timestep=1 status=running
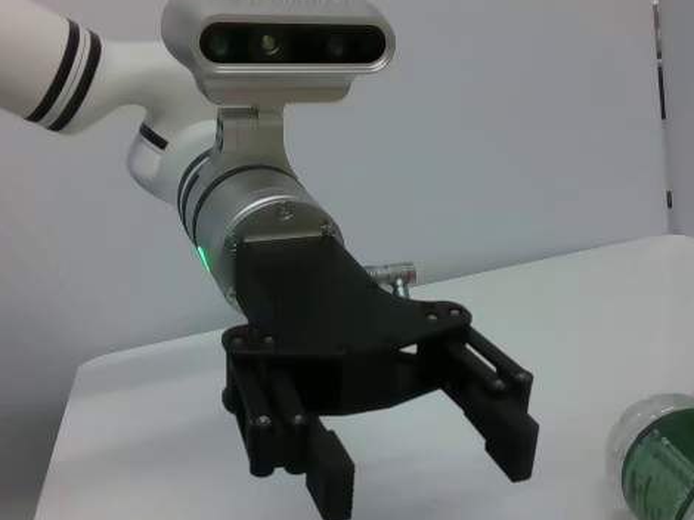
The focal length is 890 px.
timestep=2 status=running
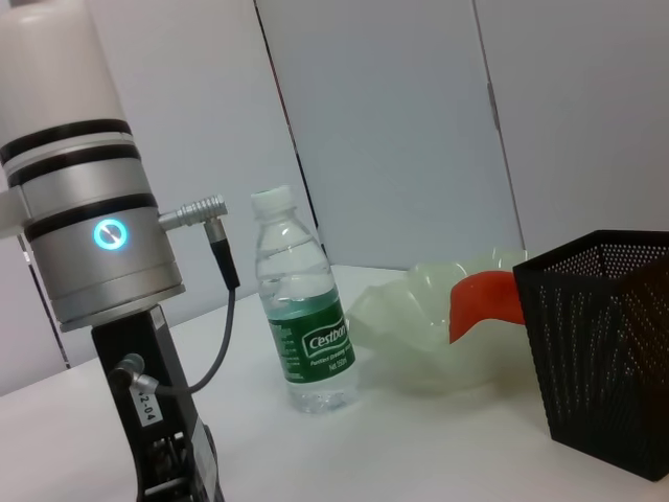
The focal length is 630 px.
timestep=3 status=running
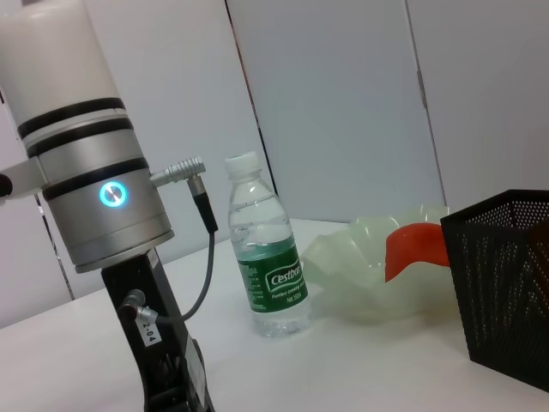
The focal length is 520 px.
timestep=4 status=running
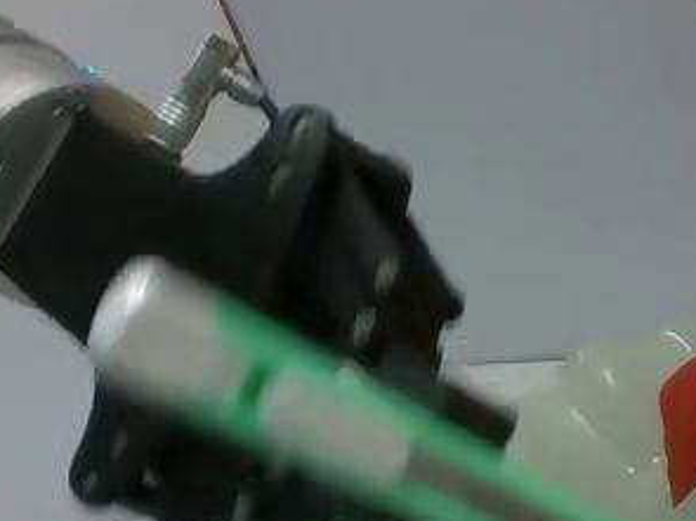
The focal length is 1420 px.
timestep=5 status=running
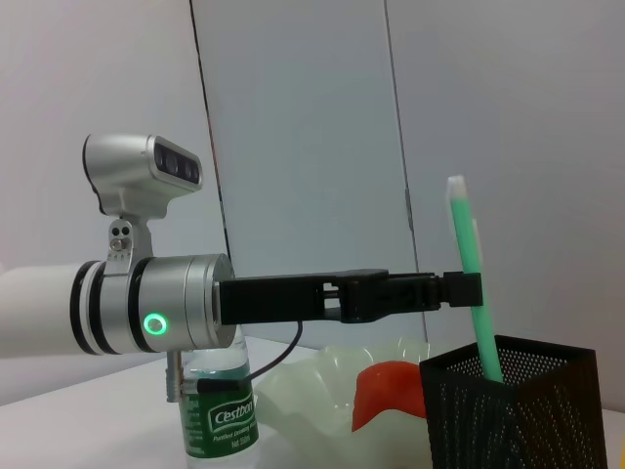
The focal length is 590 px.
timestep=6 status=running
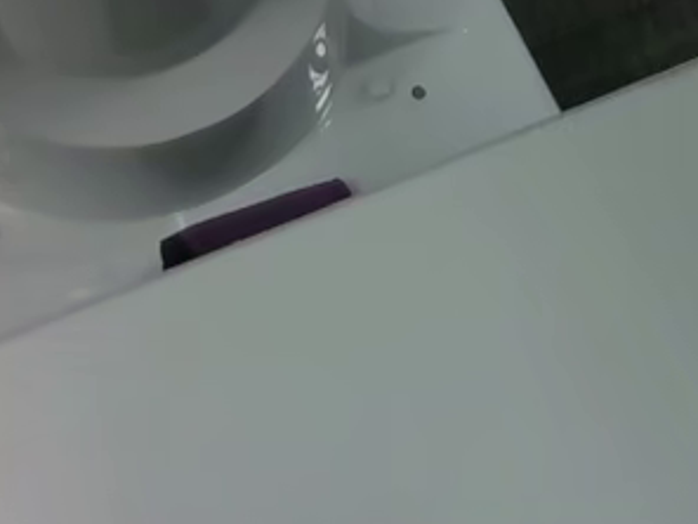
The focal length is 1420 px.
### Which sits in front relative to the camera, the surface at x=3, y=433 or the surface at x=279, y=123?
surface at x=3, y=433

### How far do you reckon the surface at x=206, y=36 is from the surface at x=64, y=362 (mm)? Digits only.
466

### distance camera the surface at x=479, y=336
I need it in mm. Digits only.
205

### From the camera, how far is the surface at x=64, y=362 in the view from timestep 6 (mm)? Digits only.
203

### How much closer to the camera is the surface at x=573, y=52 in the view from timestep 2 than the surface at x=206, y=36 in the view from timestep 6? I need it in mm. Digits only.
99

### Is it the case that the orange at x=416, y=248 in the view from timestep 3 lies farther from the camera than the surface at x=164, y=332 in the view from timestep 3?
Yes.

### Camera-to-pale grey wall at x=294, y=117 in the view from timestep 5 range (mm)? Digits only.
802

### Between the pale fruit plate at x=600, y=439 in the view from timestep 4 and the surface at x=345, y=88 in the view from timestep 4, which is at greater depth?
surface at x=345, y=88 in the view from timestep 4

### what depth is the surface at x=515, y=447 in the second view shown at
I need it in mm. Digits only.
385

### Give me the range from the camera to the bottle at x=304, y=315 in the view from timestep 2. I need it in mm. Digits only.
476

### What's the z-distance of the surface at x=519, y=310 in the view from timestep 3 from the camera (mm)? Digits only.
326

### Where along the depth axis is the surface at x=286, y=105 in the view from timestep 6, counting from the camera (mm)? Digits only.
715

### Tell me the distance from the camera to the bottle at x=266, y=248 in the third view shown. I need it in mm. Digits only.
481

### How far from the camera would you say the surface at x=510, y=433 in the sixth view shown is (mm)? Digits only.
201

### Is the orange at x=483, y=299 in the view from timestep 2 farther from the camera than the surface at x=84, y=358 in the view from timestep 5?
No.

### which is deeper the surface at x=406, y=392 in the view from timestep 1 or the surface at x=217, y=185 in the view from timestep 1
surface at x=217, y=185 in the view from timestep 1

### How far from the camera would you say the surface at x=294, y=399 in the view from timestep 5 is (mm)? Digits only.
551

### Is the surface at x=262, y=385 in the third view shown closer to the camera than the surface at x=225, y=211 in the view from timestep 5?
Yes.

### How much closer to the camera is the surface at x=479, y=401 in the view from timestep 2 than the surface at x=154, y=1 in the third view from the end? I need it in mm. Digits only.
537

